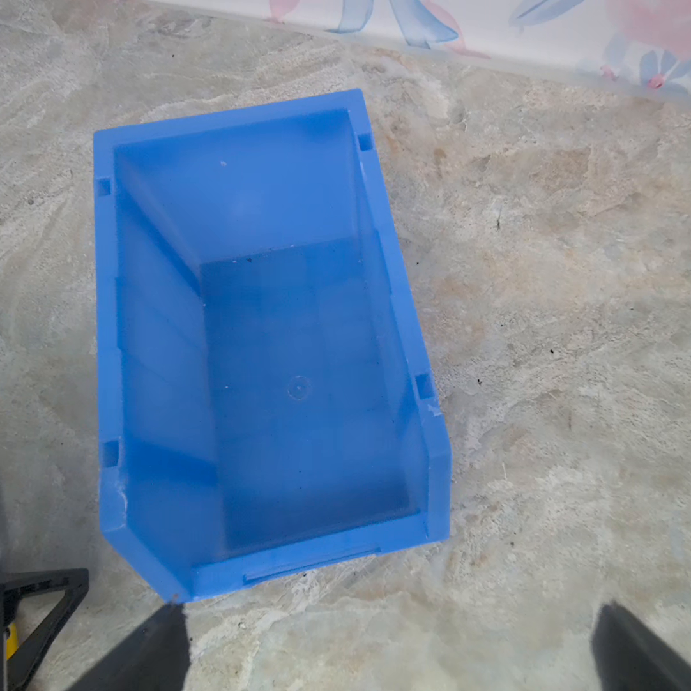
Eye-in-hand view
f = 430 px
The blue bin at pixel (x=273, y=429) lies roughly 22.7 centimeters from the fingertips.
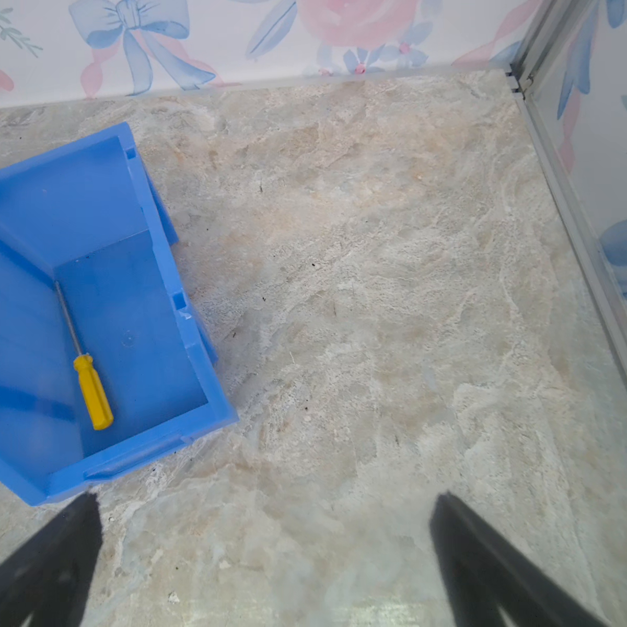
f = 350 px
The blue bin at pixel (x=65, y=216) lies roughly 34.0 centimeters from the fingertips.
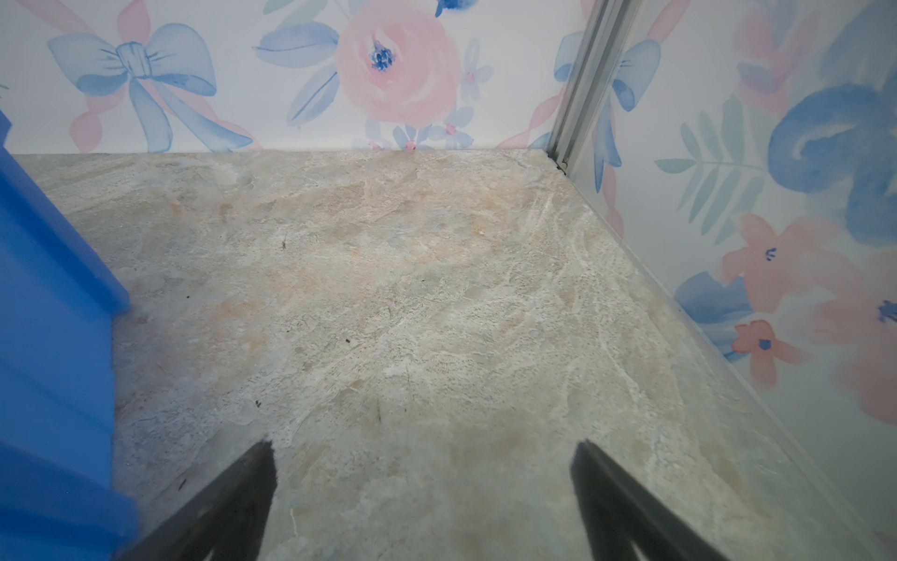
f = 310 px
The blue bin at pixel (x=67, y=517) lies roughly 12.6 centimeters from the fingertips.
